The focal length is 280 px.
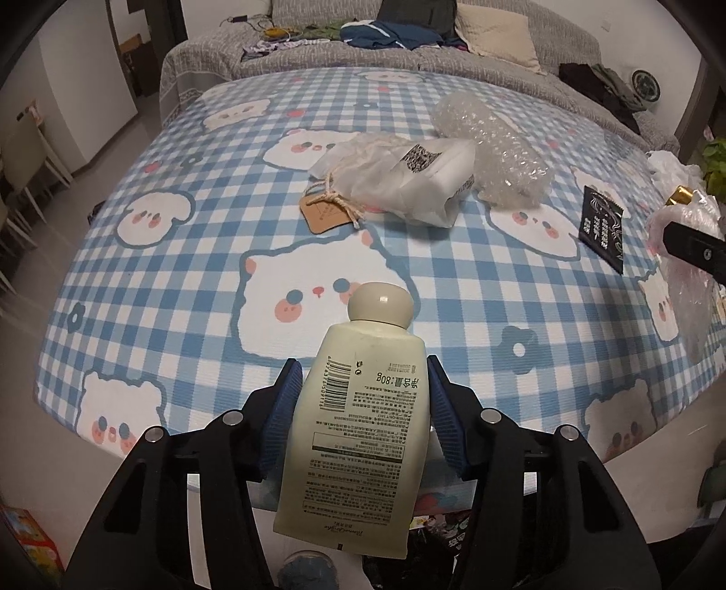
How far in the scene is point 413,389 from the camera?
0.306ft

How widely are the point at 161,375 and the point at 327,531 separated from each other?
0.13 metres

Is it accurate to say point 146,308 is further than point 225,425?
Yes

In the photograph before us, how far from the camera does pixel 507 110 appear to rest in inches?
12.56

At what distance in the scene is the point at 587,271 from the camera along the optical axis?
0.562ft

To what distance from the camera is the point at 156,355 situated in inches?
5.41

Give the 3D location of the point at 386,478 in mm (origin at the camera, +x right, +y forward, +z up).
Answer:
(9, 77, -58)

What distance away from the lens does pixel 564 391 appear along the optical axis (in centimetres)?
12.9

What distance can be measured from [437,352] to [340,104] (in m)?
0.32

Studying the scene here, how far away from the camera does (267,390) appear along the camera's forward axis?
3.34 inches

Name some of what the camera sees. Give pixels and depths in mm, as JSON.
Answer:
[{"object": "blue checked table", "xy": [181, 272], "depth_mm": 167}, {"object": "cream lotion bottle", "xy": [363, 426], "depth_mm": 85}]

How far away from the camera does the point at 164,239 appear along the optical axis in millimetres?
182

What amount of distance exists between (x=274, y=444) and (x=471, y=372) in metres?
0.11

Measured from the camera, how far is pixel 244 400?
0.13 metres

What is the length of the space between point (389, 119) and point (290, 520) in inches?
13.54

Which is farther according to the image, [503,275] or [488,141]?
[488,141]

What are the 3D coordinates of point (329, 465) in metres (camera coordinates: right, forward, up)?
(-0.010, 0.078, -0.054)

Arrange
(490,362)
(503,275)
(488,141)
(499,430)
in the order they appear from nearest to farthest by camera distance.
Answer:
(499,430) → (490,362) → (503,275) → (488,141)
